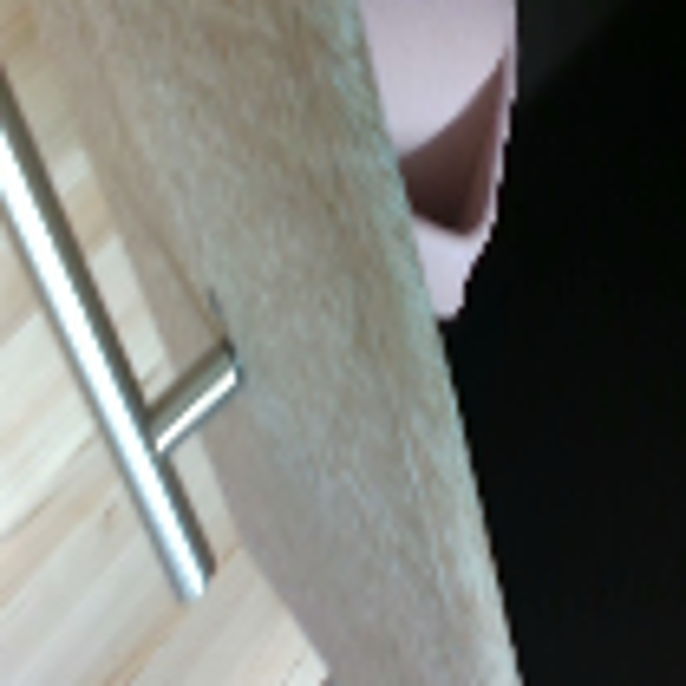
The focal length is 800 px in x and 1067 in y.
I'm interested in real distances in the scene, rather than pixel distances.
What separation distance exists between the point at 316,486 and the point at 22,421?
385mm

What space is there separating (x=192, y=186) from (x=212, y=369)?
0.137 ft

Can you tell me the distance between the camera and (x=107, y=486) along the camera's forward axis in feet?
1.855

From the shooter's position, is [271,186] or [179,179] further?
[179,179]

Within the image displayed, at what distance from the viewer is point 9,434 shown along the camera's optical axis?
0.520 m

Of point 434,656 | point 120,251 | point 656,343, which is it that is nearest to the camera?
point 434,656

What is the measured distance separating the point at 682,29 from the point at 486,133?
0.175 metres

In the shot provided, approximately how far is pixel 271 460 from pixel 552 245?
0.528ft

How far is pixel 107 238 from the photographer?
1.735 feet

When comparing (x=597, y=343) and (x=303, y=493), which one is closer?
(x=303, y=493)

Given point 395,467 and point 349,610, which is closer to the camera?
point 395,467

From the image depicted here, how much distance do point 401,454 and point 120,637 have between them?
0.519 m

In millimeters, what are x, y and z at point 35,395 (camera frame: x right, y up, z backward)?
(-195, -25, -524)

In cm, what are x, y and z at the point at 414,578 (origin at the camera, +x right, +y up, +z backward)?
(1.3, -3.3, -15.0)

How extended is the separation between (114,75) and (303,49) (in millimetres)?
119

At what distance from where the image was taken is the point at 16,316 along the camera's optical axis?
50.8 cm

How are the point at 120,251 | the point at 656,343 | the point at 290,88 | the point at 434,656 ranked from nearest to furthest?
the point at 290,88 < the point at 434,656 < the point at 656,343 < the point at 120,251

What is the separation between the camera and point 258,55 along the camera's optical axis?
4.27 inches

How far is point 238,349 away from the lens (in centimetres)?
20.4

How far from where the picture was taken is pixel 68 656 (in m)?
0.574

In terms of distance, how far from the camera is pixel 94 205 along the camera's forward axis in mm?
520

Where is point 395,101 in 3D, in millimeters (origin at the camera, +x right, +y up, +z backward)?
(14, 49, -218)

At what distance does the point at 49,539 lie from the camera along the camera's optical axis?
21.58 inches
